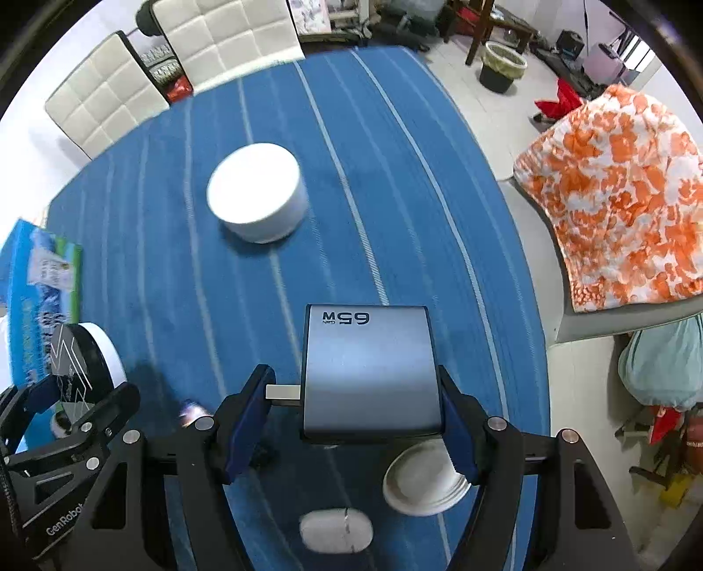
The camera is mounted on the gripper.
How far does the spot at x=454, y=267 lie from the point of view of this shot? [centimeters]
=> 18.5 cm.
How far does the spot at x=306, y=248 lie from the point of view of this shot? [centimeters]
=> 19.3 cm.
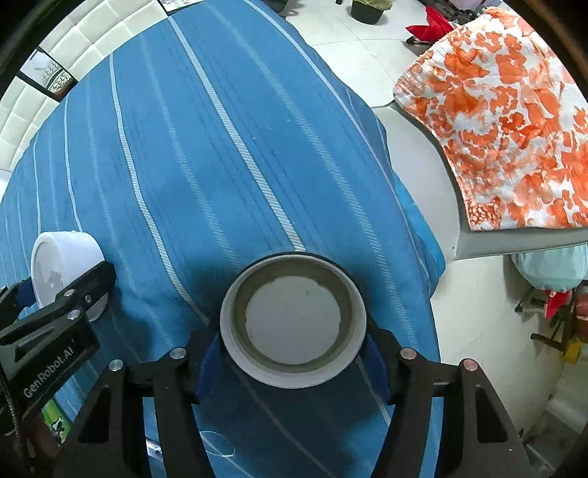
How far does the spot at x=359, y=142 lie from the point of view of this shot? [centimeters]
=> 11.5 cm.
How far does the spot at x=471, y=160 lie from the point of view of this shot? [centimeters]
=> 31.9 cm.
